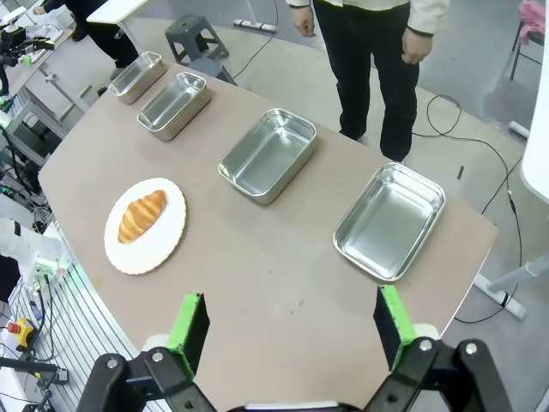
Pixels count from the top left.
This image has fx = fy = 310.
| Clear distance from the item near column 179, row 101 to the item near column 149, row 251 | 104 mm |
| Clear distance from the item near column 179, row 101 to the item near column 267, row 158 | 189 mm |
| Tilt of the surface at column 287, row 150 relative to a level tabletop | 3 degrees |
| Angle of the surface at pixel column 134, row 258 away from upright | 84 degrees |
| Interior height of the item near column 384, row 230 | 51 mm |
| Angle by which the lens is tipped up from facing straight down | 29 degrees |
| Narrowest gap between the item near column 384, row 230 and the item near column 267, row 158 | 125 mm |
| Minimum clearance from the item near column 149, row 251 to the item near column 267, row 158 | 97 mm |
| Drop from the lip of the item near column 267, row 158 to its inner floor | 52 mm |
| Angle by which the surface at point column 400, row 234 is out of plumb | 90 degrees |
